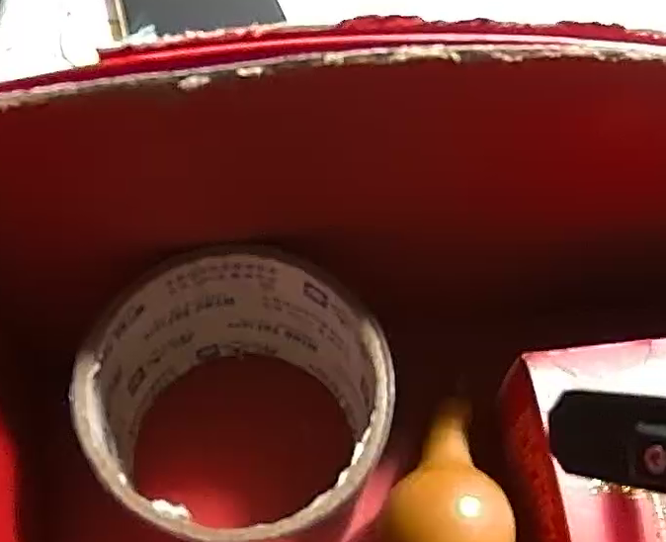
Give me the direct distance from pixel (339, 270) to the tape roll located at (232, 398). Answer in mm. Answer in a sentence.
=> A string stretched from pixel (339, 270) to the tape roll located at (232, 398) would measure 58 millimeters.
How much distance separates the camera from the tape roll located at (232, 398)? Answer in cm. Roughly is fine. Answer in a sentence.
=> The camera sees the tape roll located at (232, 398) at a depth of 24 centimeters.
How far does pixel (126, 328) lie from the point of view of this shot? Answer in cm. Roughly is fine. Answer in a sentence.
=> The z-distance from the camera to pixel (126, 328) is 20 centimeters.
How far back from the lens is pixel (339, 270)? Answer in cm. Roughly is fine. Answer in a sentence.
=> Seen from the camera, pixel (339, 270) lies at a depth of 22 centimeters.
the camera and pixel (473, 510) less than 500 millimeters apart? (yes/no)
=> yes
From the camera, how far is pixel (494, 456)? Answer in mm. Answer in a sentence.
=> Measured from the camera, pixel (494, 456) is 226 millimeters away.
